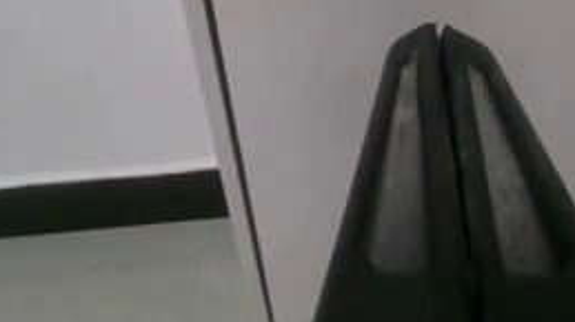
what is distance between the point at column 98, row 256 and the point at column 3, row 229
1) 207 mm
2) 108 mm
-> 2)
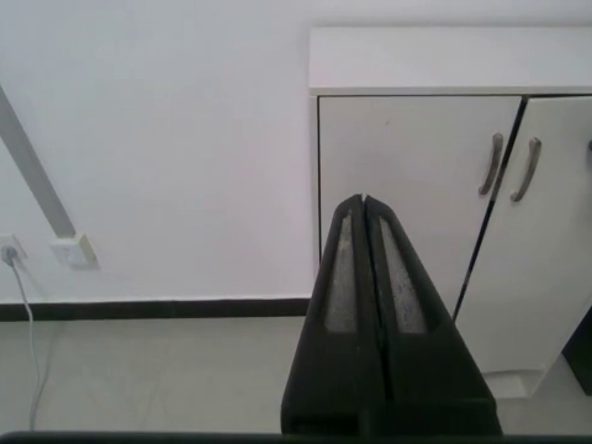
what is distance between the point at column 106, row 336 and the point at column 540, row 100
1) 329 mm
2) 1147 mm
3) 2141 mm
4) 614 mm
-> 2)
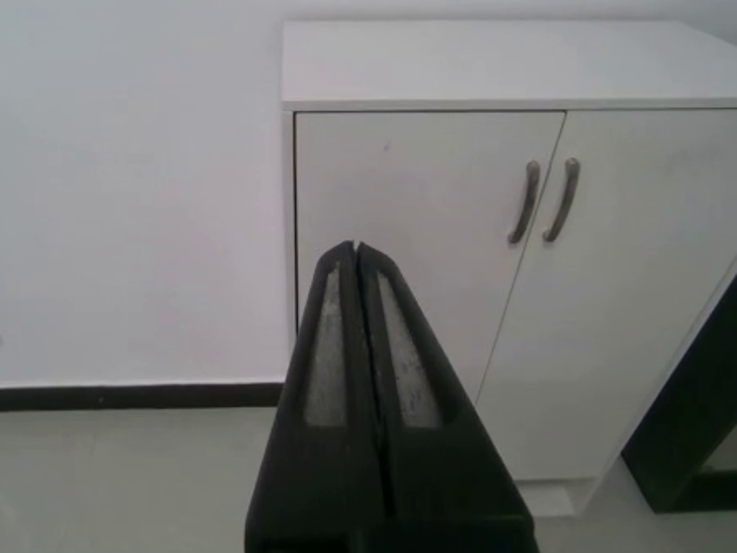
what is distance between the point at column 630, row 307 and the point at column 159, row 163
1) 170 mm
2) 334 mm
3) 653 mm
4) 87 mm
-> 3)
